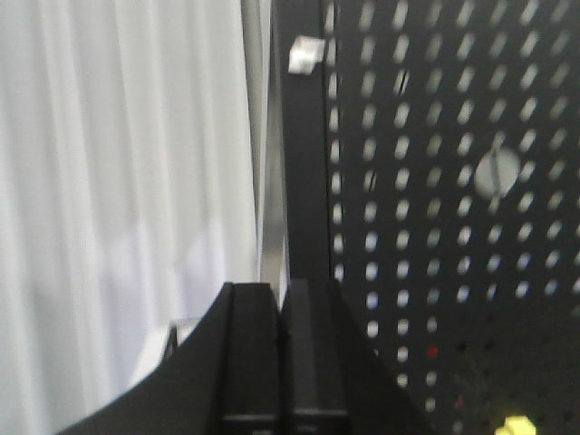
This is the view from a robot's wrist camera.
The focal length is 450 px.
Work out how far the surface at (325, 227) is from the surface at (333, 314). (Unit: cm) Roughly is fine.
Answer:
13cm
What's the range from the camera to the surface at (430, 91) in cm? Roughly is fine.
Answer:
22cm
How far away does the surface at (325, 227) sit from the point where this was shot in cm? Roughly is fine.
Answer:
22cm
Give me the range from the camera to the surface at (333, 314). (Unit: cm) Roughly is fine.
Answer:
10cm
please estimate depth for the surface at (530, 92)
(Unit: cm) Roughly is fine.
Answer:
22cm
Find the depth of the surface at (201, 86). (Unit: cm) Roughly is fine.
Answer:
88cm
Tell me the distance from the camera to the surface at (140, 229). (Unit: cm) Roughly is fine.
Answer:
96cm
Along the viewing direction, how far away is the surface at (143, 19) in cm? Roughly is fine.
Answer:
85cm
